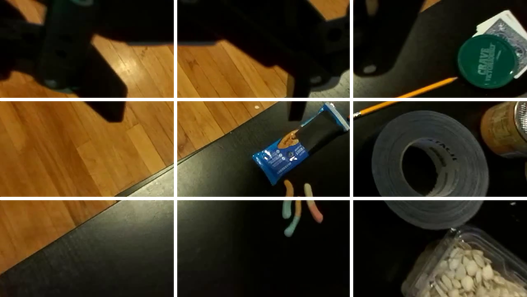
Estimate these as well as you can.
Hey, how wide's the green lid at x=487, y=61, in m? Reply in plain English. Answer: The estimated width of the green lid at x=487, y=61 is 0.087 m.
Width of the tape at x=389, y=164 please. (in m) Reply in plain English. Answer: Side to side, the width of the tape at x=389, y=164 is about 0.156 m.
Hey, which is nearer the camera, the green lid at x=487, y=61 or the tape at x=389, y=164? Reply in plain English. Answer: For the green lid at x=487, y=61 versus the tape at x=389, y=164, closer to the camera is the tape.
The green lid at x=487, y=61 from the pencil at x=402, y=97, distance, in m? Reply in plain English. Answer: Straight-line distance, the green lid at x=487, y=61 to the pencil at x=402, y=97: 0.144 m.
